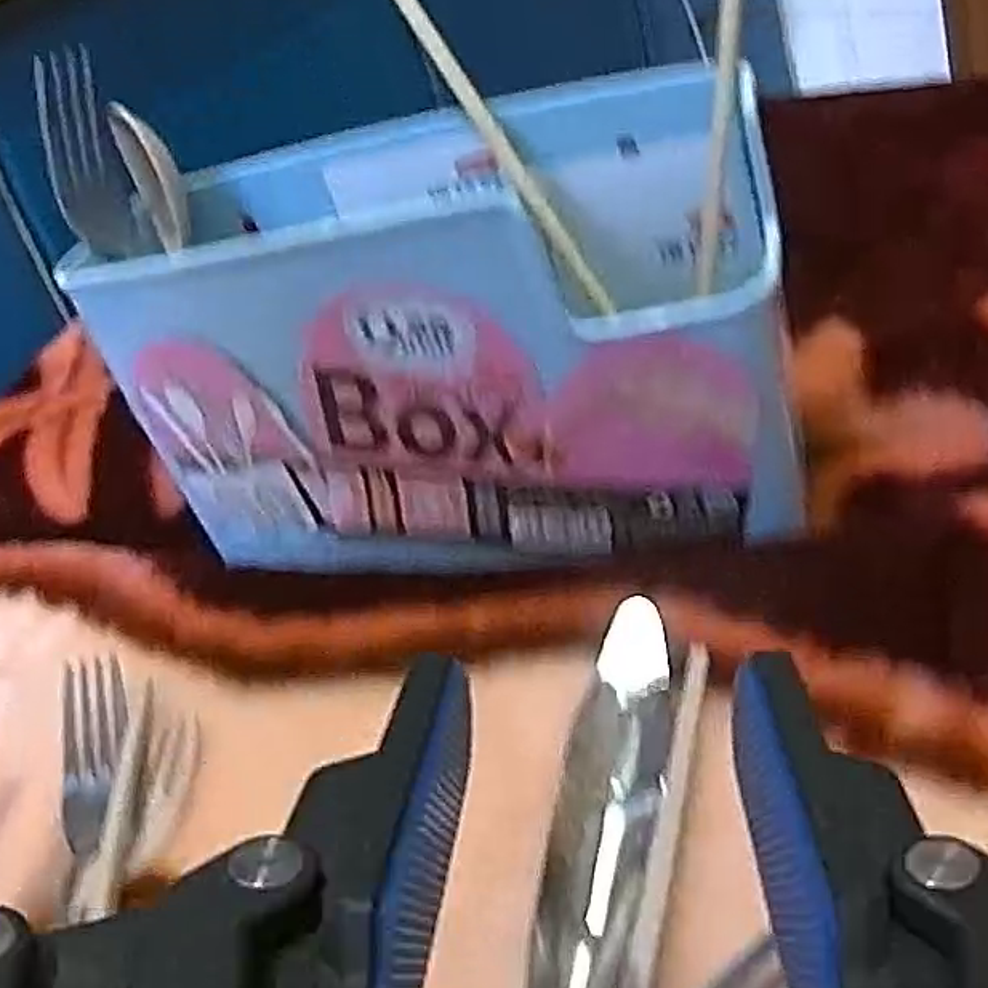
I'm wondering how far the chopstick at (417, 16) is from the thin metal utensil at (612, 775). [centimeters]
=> approximately 19.6 centimeters
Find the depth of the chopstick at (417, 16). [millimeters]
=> approximately 244 millimeters
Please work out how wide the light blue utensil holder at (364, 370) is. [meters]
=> approximately 0.127 meters
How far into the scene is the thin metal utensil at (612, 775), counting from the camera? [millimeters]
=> approximately 196 millimeters
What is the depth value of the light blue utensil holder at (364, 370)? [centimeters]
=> approximately 23.4 centimeters
